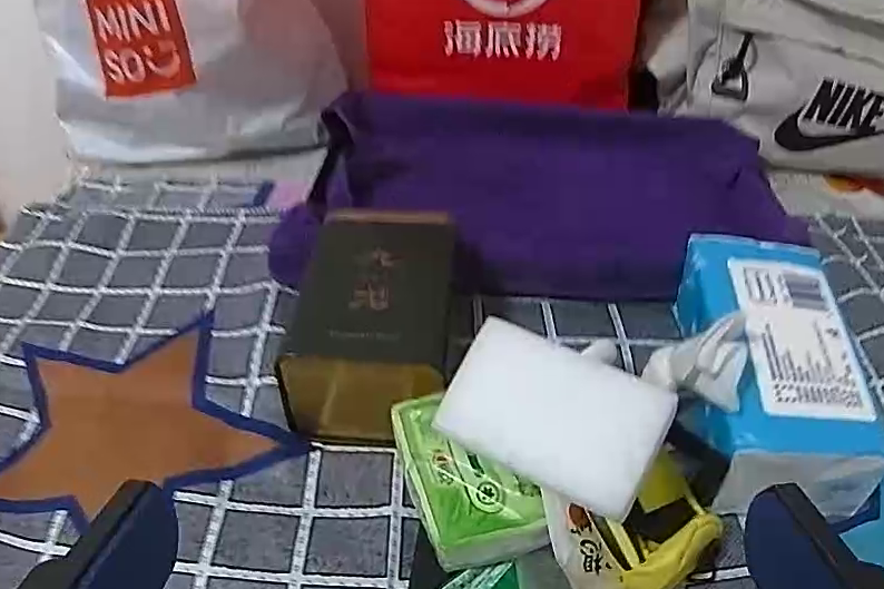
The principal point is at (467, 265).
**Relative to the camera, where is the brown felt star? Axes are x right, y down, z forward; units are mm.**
(-173, 66, 338)

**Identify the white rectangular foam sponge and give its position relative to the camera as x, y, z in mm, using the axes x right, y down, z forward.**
(38, 46, 239)

